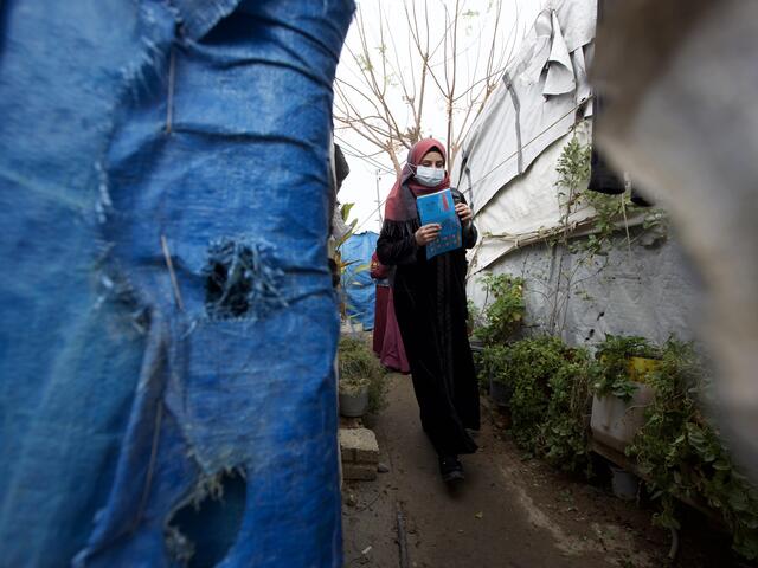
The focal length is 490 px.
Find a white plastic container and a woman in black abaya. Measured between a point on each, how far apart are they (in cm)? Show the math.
White plastic container: at (620, 418), depth ~ 209.9 cm
Woman in black abaya: at (434, 307), depth ~ 250.6 cm
Difference across the image ~ 88.4 cm
Depth difference = 250.6 - 209.9 = 40.7 cm
Straight-line distance = sqrt(difference across the image**2 + depth difference**2) = sqrt(88.4**2 + 40.7**2) = 97.3 cm
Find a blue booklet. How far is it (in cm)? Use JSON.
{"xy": [442, 217], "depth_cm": 227.2}
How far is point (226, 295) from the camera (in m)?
1.020
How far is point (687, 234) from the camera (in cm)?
89.9
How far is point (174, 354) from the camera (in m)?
0.983
